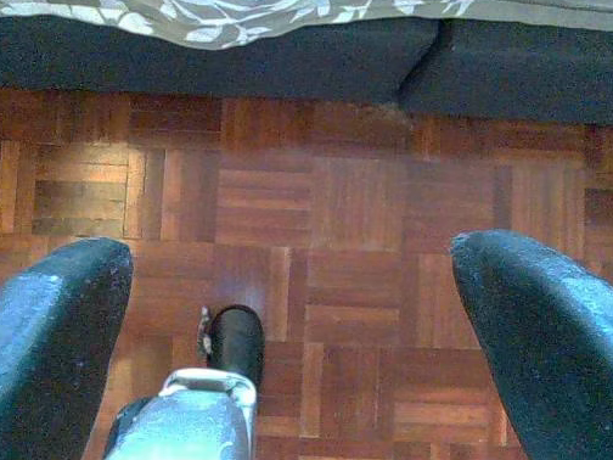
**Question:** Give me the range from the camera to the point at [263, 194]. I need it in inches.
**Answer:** About 27.1 in

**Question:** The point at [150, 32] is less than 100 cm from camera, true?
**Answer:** Yes

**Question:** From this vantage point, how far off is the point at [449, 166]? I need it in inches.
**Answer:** About 28.0 in

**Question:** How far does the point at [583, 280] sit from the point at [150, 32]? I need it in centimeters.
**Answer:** About 44.2 cm

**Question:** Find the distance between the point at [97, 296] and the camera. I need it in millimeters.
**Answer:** About 82 mm

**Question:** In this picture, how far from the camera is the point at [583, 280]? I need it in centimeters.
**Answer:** About 7.3 cm

